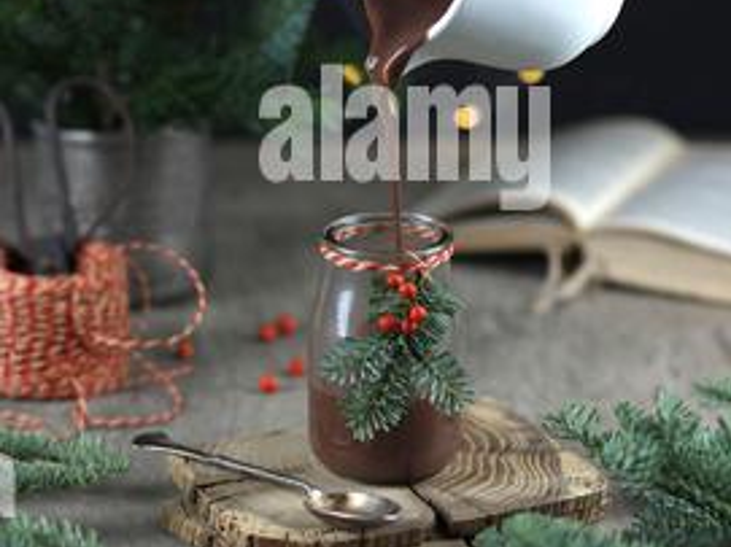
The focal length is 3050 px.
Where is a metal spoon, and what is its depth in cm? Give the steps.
Location: (314, 497)
Edge pixels: (136, 437), (397, 518)
Size in the image = √((397 - 136)² + (518 - 437)²) = 273 px
Real size ≈ 11.0 cm
Distance = focal length × real size / size in the image = 3050 × 11.0 / 273 = 122.9 cm
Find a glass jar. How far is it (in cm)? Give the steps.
Location: (368, 330)
Edge pixels: (376, 480), (381, 214)
Size in the image = √((381 - 376)² + (480 - 214)²) = 266 px
Real size ≈ 10.9 cm
Distance = focal length × real size / size in the image = 3050 × 10.9 / 266 = 125.0 cm
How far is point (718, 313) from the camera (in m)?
1.565
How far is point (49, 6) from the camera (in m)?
1.460
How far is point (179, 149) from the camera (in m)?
1.549
